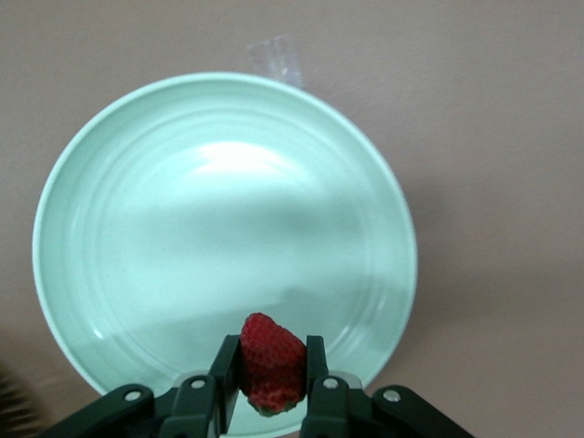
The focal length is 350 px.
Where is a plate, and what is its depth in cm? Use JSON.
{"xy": [119, 229], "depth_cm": 19.9}
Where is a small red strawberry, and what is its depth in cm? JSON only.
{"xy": [271, 362], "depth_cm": 13.9}
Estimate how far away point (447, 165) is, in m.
0.20
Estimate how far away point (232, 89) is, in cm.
17.5
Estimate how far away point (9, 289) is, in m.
0.21
